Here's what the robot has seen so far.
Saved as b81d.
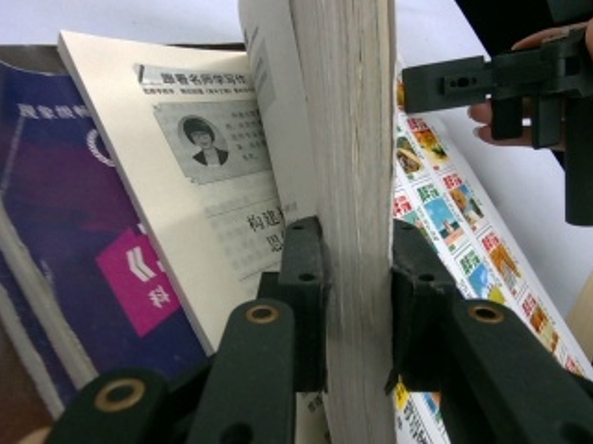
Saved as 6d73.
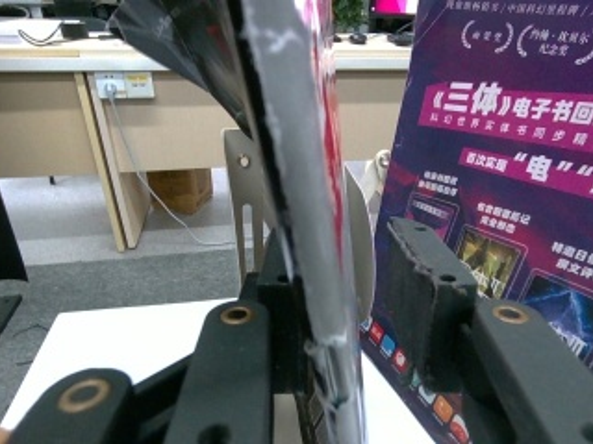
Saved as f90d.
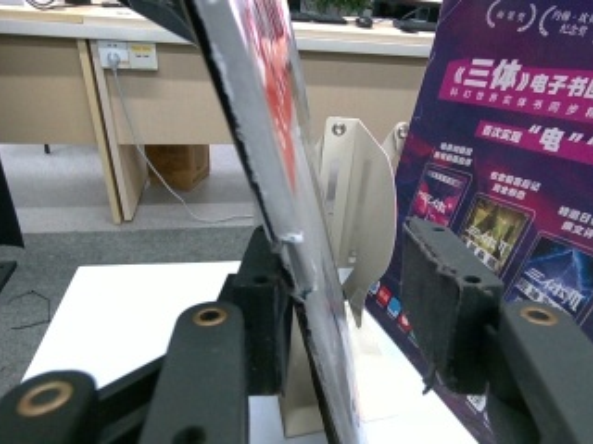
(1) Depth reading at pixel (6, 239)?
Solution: 118 cm
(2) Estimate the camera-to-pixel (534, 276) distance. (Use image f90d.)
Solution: 21 cm
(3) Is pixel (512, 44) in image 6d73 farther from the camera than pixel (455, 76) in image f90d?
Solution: No
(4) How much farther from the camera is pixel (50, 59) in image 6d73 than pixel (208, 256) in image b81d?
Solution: 112 cm
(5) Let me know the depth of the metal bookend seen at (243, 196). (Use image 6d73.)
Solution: 28 cm
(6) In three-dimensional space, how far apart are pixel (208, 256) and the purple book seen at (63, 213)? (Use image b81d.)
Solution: 4 cm
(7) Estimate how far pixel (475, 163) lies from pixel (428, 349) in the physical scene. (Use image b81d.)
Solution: 27 cm
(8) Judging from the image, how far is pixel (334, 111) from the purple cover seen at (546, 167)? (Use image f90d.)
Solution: 139 cm
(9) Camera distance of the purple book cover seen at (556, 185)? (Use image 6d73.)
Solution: 17 cm
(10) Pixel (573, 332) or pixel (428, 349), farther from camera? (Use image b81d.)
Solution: Pixel (573, 332)
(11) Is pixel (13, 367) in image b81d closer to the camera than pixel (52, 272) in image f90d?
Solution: Yes
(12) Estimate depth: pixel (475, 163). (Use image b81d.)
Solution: 31 cm
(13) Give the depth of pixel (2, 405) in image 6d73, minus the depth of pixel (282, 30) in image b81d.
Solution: 93 cm
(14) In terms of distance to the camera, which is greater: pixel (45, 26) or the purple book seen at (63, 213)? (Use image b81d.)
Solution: Pixel (45, 26)
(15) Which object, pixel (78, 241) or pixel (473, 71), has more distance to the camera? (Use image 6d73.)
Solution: Pixel (78, 241)
